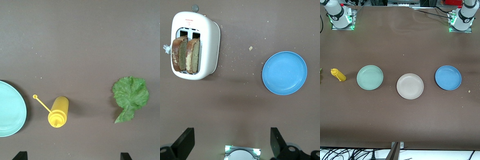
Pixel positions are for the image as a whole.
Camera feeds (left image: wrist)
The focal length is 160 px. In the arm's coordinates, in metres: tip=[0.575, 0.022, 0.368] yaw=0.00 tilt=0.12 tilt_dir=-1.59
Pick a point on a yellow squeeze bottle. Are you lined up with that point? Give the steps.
Yellow squeeze bottle: pixel (58, 112)
Going straight down, the gripper lands at: (81, 90)
Offset right in the image ≈ -0.056 m
Offset up in the image ≈ -0.029 m
Image right, in the arm's axes = (cos(yaw), sin(yaw)) = (cos(0.00), sin(0.00)) = (1.000, 0.000)
Image up, in the arm's axes = (-sin(yaw), cos(yaw)) = (0.000, 1.000)
Move = offset right × image right + offset up × image up = -0.056 × (1.000, 0.000) + (-0.029) × (0.000, 1.000) = (-0.056, -0.029) m
Target = tip + move = (0.575, 0.022) + (-0.056, -0.029) = (0.519, -0.007) m
Length of the move = √((-0.056)² + (-0.029)²) = 0.063 m
Lined up (within 0.02 m)? 0.063 ≥ 0.02, so no
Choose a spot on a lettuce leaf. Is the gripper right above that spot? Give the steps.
Lettuce leaf: pixel (130, 97)
Going straight down, the gripper lands at: (81, 90)
Offset right in the image ≈ 0.160 m
Offset up in the image ≈ -0.025 m
Image right, in the arm's axes = (cos(yaw), sin(yaw)) = (cos(0.00), sin(0.00)) = (1.000, 0.000)
Image up, in the arm's axes = (-sin(yaw), cos(yaw)) = (0.000, 1.000)
Move = offset right × image right + offset up × image up = 0.160 × (1.000, 0.000) + (-0.025) × (0.000, 1.000) = (0.160, -0.025) m
Target = tip + move = (0.575, 0.022) + (0.160, -0.025) = (0.735, -0.003) m
Length of the move = √(0.160² + (-0.025)²) = 0.162 m
Lined up (within 0.02 m)? 0.162 ≥ 0.02, so no
